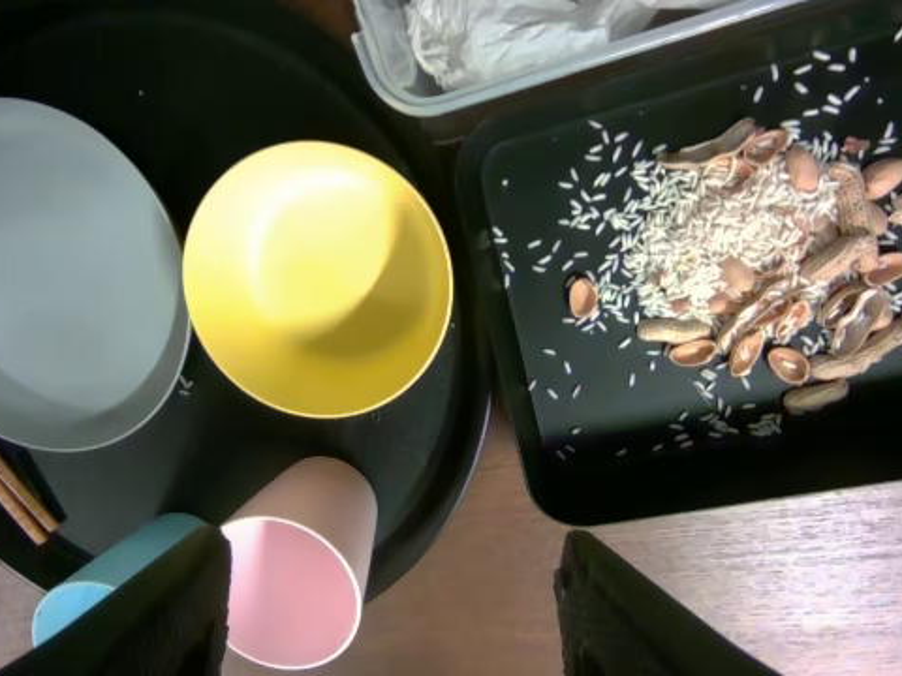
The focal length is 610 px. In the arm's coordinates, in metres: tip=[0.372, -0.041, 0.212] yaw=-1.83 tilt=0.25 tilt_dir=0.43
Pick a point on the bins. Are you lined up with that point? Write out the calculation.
Bins: pixel (425, 492)
Spot straight below the gripper: (461, 309)
Offset right in the picture ~ -0.016 m
Offset up in the picture ~ -0.100 m
Picture right, in the arm's axes = (cos(yaw), sin(yaw)) = (cos(-1.83), sin(-1.83)) = (-0.256, -0.967)
Picture up, in the arm's axes = (-sin(yaw), cos(yaw)) = (0.967, -0.256)
Move = offset right * picture right + offset up * picture up = -0.016 * (-0.256, -0.967) + (-0.100) * (0.967, -0.256) = (-0.093, 0.041) m
New position = tip + move = (0.372, -0.041) + (-0.093, 0.041) = (0.279, 0.000) m
Length of the move = sqrt((-0.093)**2 + 0.041**2) = 0.102 m
Lined up (within 0.02 m)? 0.102 >= 0.02, so no
